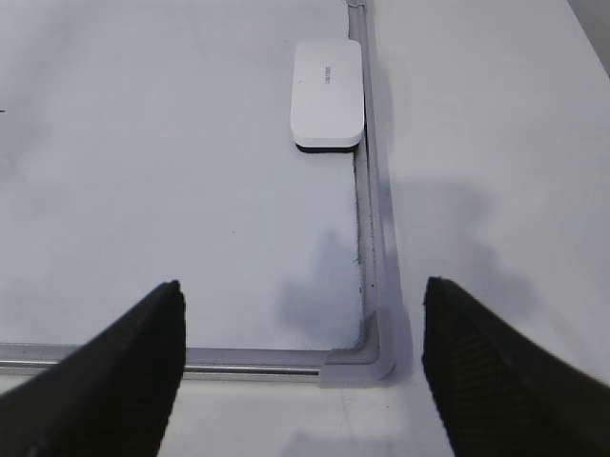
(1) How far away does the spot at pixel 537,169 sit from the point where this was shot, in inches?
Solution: 15.6 in
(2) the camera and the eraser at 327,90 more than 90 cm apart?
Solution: nope
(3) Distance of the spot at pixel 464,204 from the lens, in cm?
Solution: 37.8 cm
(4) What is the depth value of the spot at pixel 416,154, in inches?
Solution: 16.1 in
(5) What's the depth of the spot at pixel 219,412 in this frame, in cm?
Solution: 29.0 cm
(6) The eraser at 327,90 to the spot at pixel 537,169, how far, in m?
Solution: 0.189 m
